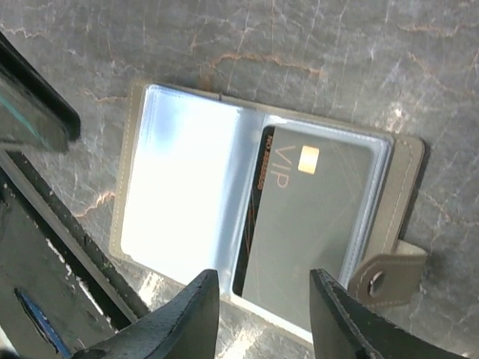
(1) Camera view: the thin dark credit card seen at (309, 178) left or right of the gripper?
Solution: right
(2) What is the depth value of the thin dark credit card?
Solution: ~18.0 cm
